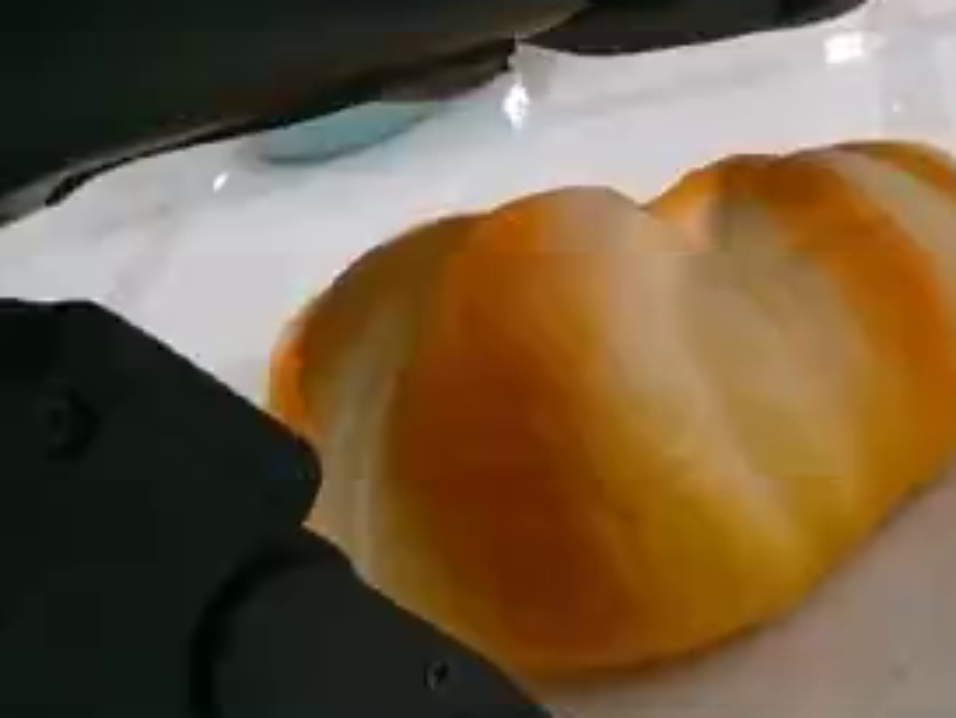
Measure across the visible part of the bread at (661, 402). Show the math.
Real span ≈ 5.1 cm
Edges: (605, 191), (724, 638)
Apparent span = √((724 - 605)² + (638 - 191)²) = 463 px
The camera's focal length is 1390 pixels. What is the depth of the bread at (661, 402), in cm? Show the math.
Depth = focal length · real span / apparent span = 1390 · 5.1 / 463 = 15.3 cm
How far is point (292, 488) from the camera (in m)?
0.10
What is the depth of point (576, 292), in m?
0.14
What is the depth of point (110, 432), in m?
0.09
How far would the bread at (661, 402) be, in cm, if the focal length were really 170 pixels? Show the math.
Depth = focal length · real span / apparent span = 170 · 5.1 / 463 = 1.9 cm
